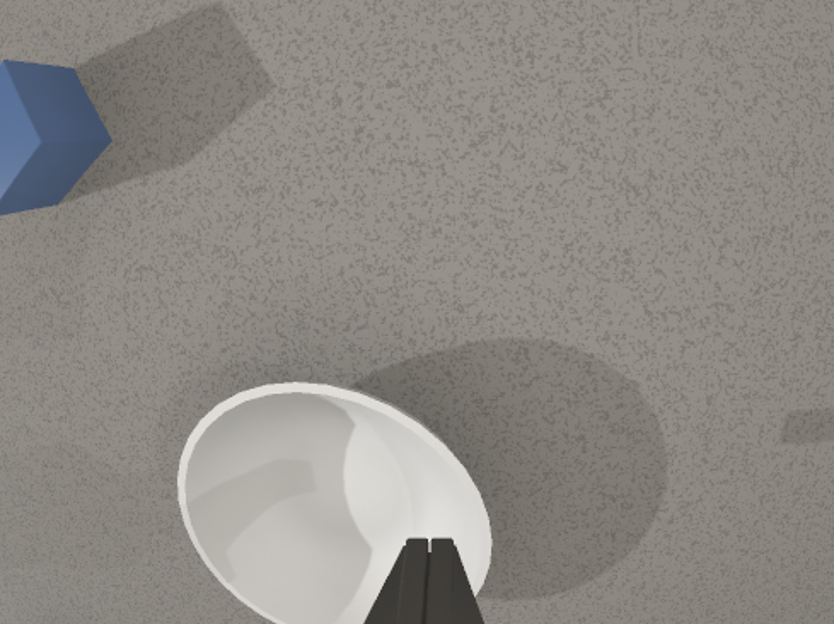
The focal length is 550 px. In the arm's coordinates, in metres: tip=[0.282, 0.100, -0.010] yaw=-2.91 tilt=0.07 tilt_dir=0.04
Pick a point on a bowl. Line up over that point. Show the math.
Bowl: at (321, 502)
Going straight down, the gripper lands at: (447, 468)
Offset right in the picture ~ -0.049 m
Offset up in the picture ~ -0.024 m
Picture right, in the arm's axes = (cos(yaw), sin(yaw)) = (cos(-2.91), sin(-2.91)) = (-0.973, -0.230)
Picture up, in the arm's axes = (-sin(yaw), cos(yaw)) = (0.230, -0.973)
Move = offset right * picture right + offset up * picture up = -0.049 * (-0.973, -0.230) + (-0.024) * (0.230, -0.973) = (0.042, 0.035) m
Target = tip + move = (0.282, 0.100) + (0.042, 0.035) = (0.324, 0.135) m
Length of the move = sqrt(0.042**2 + 0.035**2) = 0.055 m
Lined up already (within 0.02 m)? 0.055 >= 0.02, so no
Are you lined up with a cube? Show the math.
Cube: at (29, 137)
Going straight down, the gripper lands at: (447, 468)
Offset right in the picture ~ -0.124 m
Offset up in the picture ~ 0.114 m
Picture right, in the arm's axes = (cos(yaw), sin(yaw)) = (cos(-2.91), sin(-2.91)) = (-0.973, -0.230)
Picture up, in the arm's axes = (-sin(yaw), cos(yaw)) = (0.230, -0.973)
Move = offset right * picture right + offset up * picture up = -0.124 * (-0.973, -0.230) + 0.114 * (0.230, -0.973) = (0.147, -0.082) m
Target = tip + move = (0.282, 0.100) + (0.147, -0.082) = (0.429, 0.018) m
Length of the move = sqrt(0.147**2 + (-0.082)**2) = 0.168 m
Lined up (within 0.02 m)? 0.168 >= 0.02, so no
